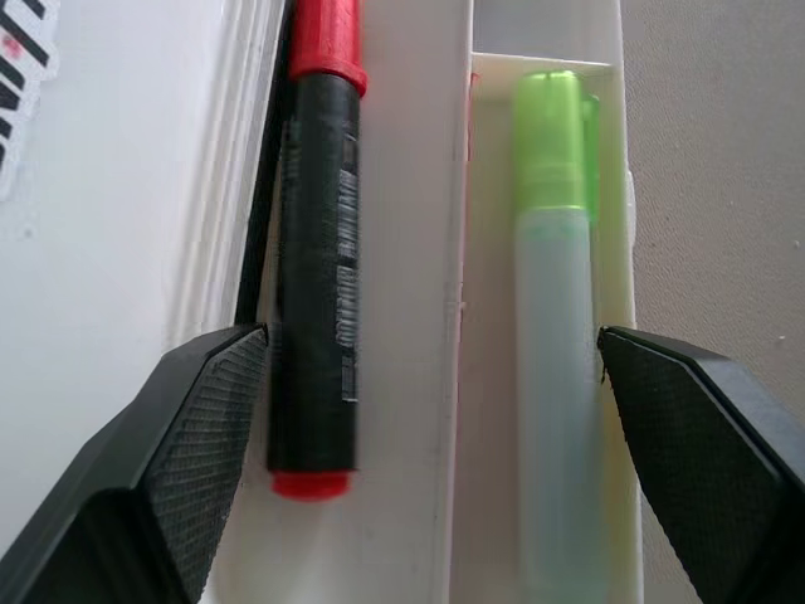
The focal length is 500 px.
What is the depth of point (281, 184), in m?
0.109
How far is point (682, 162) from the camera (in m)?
0.135
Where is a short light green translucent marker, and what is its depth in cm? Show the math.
Position in the image: (562, 559)
Edge pixels: (517, 338), (592, 337)
Span in pixels = √((592 − 517)² + (338 − 337)²) = 75 px
Real span ≈ 1.5 cm
Distance = focal length × real span / span in pixels = 500 × 1.5 / 75 = 10.0 cm
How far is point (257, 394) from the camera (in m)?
0.099
